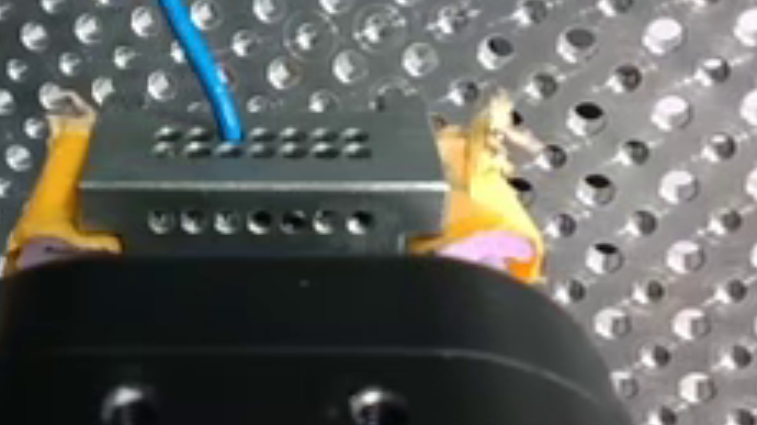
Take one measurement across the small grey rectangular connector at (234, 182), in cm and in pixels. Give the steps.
Actual span ≈ 4.2 cm
Edge pixels: (84, 188), (442, 176)
Apparent span = sqrt((442 - 84)^2 + (188 - 176)^2) = 358 px
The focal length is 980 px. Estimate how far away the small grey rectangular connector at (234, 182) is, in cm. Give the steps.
Distance from the camera = focal length * actual span / apparent span = 980 * 4.2 / 358 = 11.5 cm
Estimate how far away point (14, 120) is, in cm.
32.4
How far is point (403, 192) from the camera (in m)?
0.114
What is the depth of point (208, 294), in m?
0.086
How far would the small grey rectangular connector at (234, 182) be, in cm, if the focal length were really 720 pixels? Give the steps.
Distance from the camera = focal length * actual span / apparent span = 720 * 4.2 / 358 = 8.4 cm
